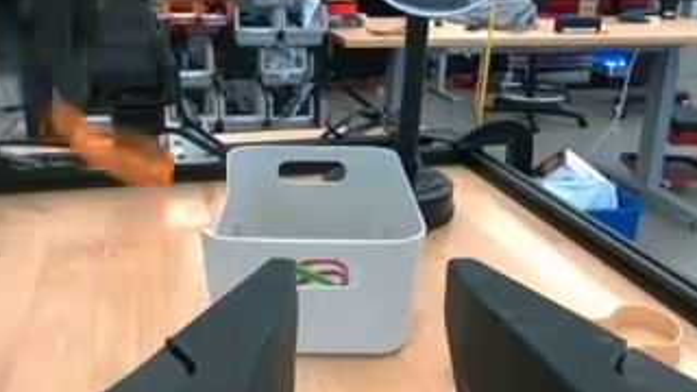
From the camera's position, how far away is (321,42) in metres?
2.363

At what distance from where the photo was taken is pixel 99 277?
0.527 m

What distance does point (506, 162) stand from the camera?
2.691 feet

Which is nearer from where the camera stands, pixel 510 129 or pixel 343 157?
pixel 343 157

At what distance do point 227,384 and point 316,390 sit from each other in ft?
1.168

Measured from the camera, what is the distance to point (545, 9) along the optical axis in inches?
124.45

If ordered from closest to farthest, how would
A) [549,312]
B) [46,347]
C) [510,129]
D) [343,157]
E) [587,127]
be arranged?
[549,312] → [46,347] → [343,157] → [510,129] → [587,127]

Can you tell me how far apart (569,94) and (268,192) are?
432.0 cm

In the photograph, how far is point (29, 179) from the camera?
0.690 meters

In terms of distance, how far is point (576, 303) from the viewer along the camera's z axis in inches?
20.47

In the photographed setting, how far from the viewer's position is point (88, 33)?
361mm

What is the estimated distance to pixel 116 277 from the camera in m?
0.528

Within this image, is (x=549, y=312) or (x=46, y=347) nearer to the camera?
(x=549, y=312)

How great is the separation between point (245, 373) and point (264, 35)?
226.9 centimetres

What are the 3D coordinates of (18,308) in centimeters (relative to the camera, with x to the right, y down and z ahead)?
(-23.1, 7.8, 48.0)

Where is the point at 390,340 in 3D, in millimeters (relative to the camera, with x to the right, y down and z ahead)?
(25, 88, 439)

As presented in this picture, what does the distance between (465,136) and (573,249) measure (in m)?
0.241

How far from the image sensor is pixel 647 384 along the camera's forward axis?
0.225 ft

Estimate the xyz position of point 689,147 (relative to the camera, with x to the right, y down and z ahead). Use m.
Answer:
(1.527, -0.224, 3.267)

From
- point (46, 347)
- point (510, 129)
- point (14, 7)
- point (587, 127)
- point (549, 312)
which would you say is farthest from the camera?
point (587, 127)

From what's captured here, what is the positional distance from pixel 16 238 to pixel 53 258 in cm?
6.0

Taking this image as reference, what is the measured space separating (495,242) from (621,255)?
0.327 feet

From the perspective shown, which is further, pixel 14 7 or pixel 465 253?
pixel 465 253
